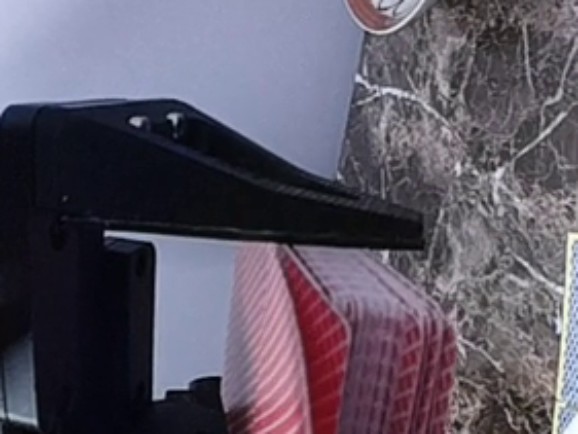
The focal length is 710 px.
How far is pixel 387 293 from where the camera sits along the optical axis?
4.41 inches

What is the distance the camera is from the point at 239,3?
0.549 m

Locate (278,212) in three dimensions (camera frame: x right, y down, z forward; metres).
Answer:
(-0.002, -0.001, 0.137)

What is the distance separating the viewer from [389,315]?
0.347 ft

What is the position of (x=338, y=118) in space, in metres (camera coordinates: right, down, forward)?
(0.043, -0.086, 0.612)

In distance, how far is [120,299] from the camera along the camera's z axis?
0.181 metres

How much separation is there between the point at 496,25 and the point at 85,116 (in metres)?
0.282

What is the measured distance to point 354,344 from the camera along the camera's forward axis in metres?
0.105

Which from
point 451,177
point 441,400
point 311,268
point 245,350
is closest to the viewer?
point 441,400

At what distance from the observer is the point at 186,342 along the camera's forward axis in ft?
2.312

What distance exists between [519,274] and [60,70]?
394 millimetres

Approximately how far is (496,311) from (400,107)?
0.176 metres

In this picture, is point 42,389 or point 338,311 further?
point 42,389

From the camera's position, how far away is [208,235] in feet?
0.446

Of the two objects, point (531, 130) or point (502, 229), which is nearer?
point (531, 130)

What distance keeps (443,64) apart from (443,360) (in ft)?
1.106

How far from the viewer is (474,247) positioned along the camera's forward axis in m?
0.371
